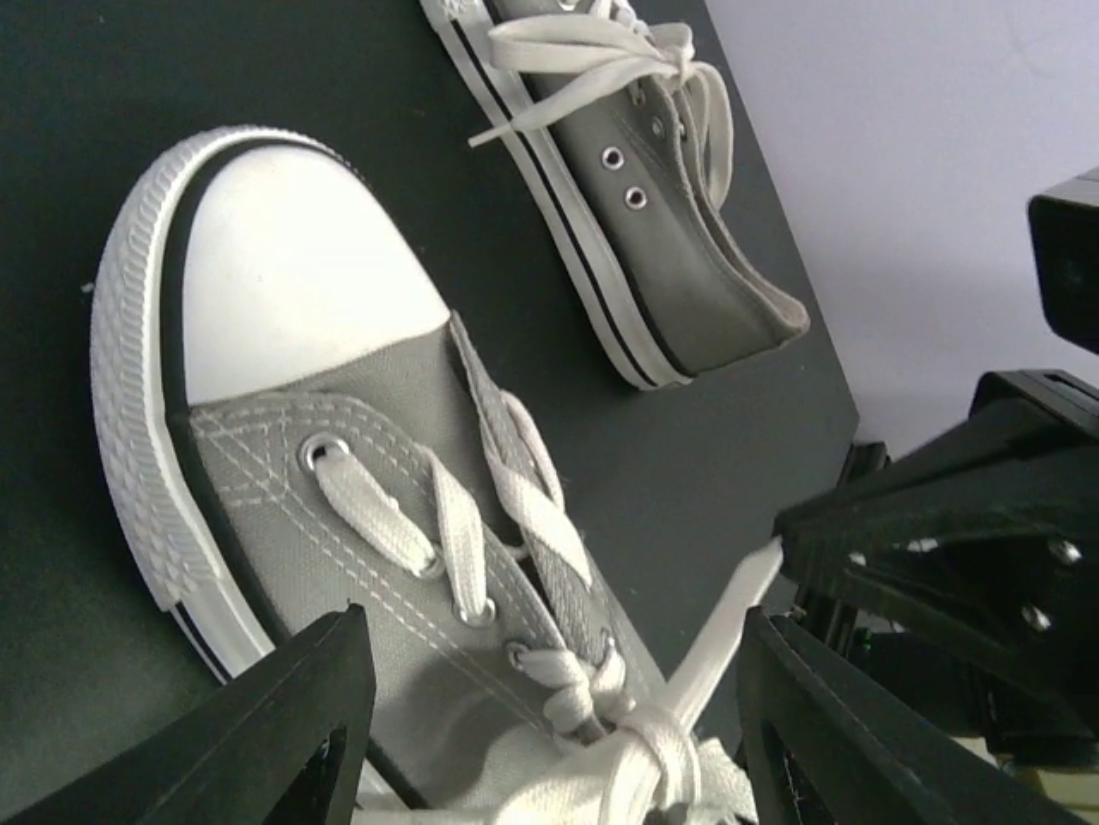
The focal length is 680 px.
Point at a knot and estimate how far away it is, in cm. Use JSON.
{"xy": [670, 743], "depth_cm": 13.8}
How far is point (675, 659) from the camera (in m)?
0.29
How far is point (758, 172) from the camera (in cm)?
56.7
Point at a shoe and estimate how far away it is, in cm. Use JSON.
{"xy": [605, 110], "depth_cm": 25.6}
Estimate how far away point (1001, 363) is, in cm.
58.4
